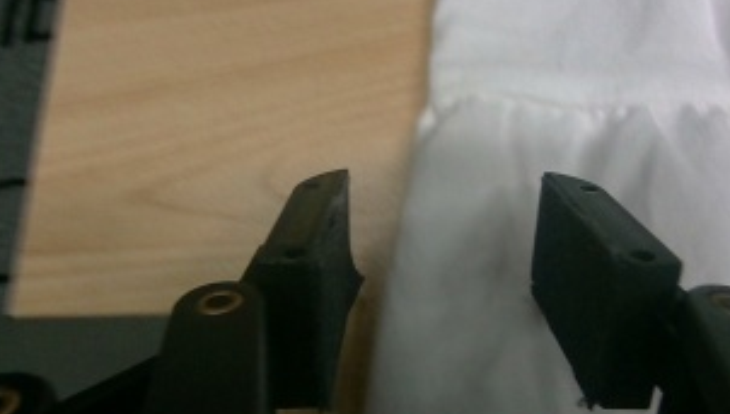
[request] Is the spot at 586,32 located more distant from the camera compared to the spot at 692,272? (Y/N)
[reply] Y.
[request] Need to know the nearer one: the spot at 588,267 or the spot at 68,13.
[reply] The spot at 588,267.
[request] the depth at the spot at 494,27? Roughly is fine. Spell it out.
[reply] Fifteen centimetres.
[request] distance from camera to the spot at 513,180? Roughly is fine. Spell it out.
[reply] Fourteen centimetres.
